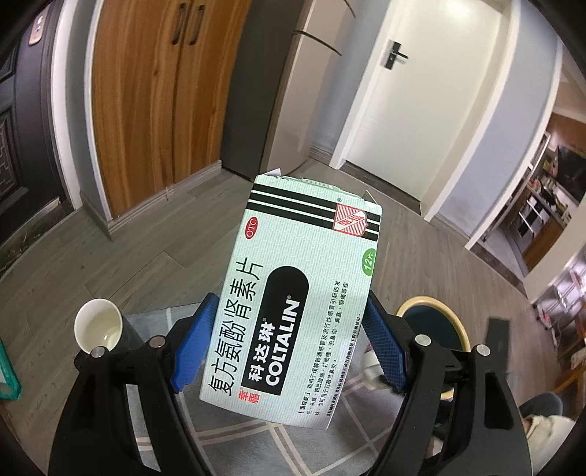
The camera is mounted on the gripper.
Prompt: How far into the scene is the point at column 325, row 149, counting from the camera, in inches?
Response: 56.9 in.

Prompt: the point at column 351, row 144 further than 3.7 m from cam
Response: No.

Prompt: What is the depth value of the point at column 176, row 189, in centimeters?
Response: 84.9 cm.

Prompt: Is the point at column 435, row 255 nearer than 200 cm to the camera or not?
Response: Yes.

